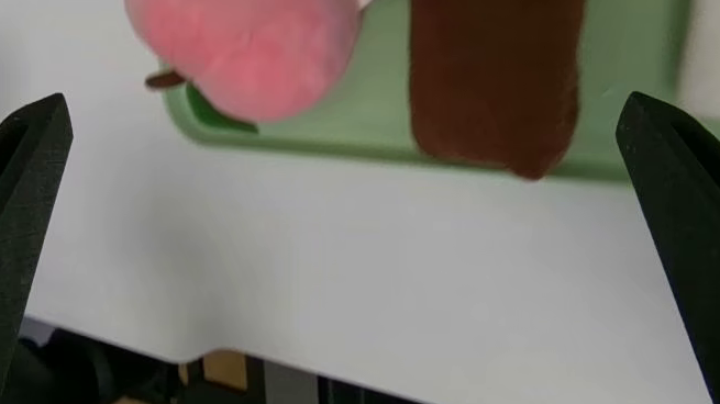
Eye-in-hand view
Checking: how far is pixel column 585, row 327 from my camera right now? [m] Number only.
0.365

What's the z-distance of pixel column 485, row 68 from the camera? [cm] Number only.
29.4

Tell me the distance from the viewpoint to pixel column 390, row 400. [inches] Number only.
22.1

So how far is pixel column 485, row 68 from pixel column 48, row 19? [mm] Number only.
340

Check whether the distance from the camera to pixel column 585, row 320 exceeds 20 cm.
yes

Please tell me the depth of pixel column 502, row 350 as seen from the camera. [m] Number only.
0.388

